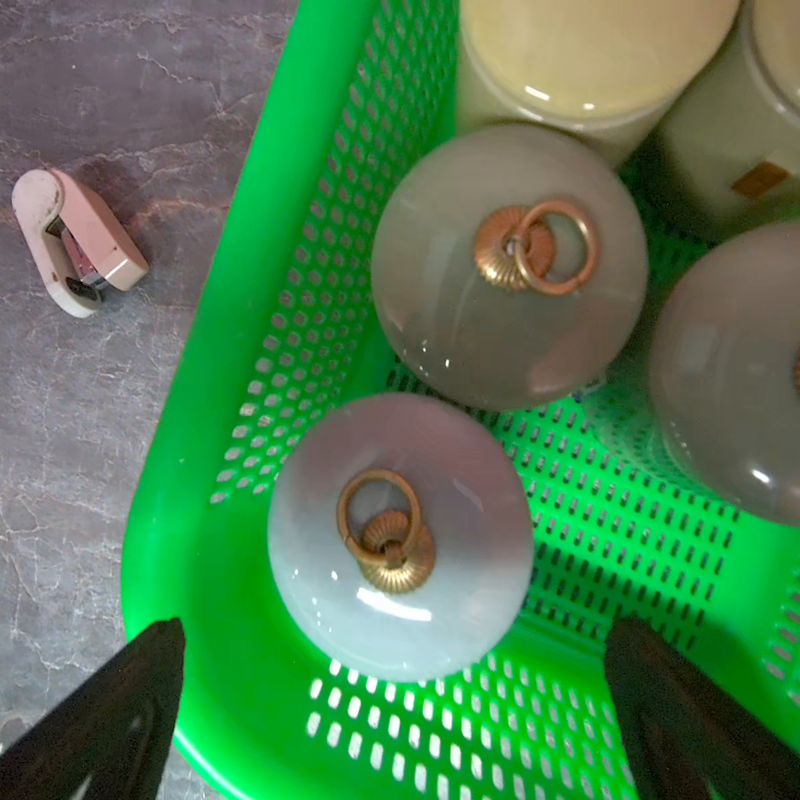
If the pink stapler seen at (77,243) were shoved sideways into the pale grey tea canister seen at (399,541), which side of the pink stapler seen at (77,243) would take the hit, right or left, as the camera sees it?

right

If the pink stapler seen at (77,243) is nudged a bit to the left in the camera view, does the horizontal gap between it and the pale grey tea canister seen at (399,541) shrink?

no

